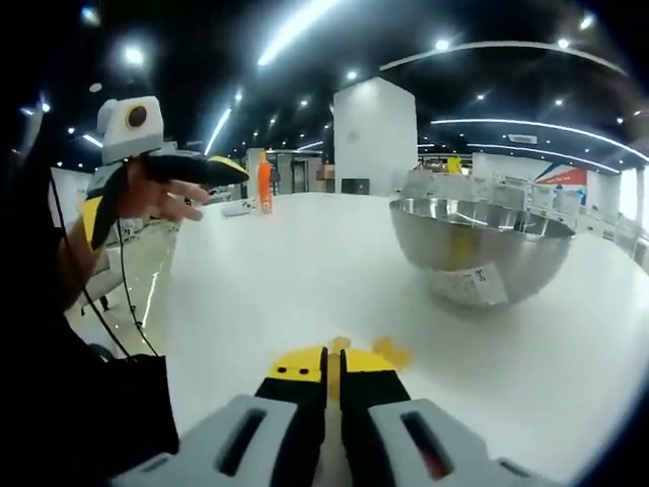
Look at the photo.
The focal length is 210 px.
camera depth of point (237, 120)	419 cm.
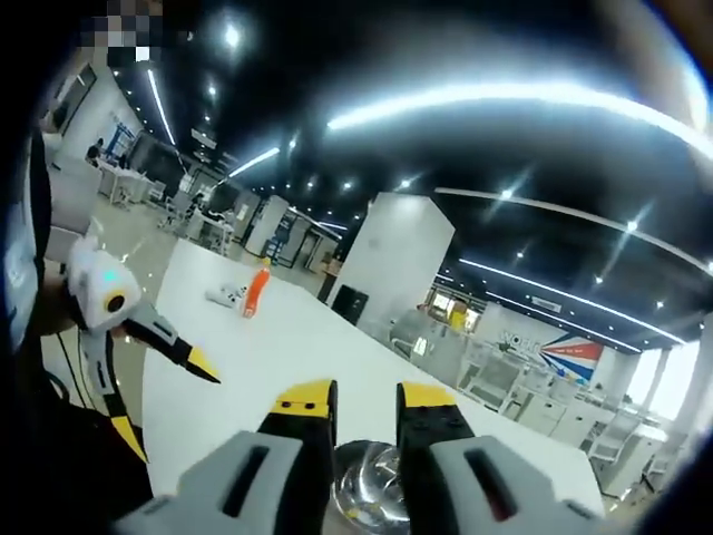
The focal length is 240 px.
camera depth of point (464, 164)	254 cm.
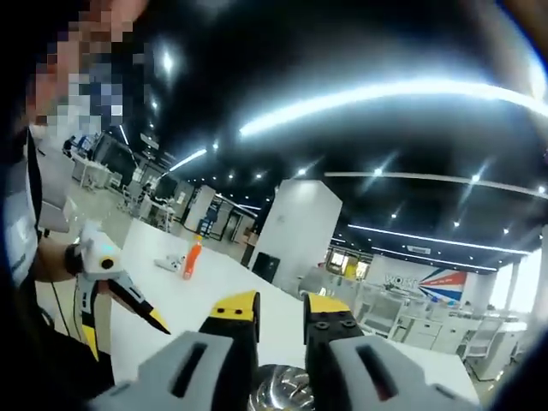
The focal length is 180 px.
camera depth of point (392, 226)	429 cm.
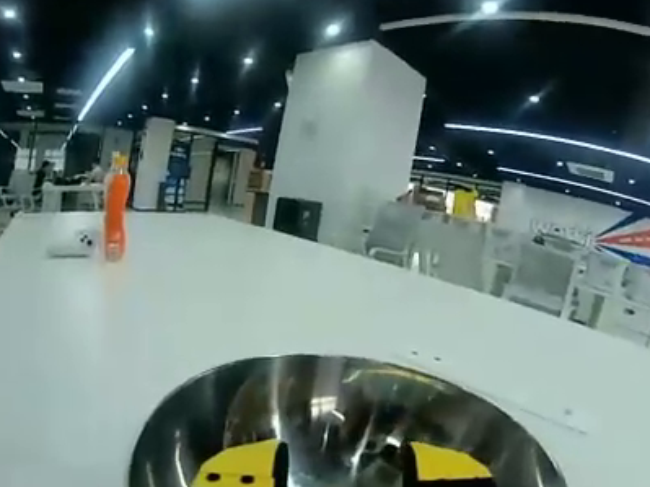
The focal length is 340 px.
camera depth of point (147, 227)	124 cm.
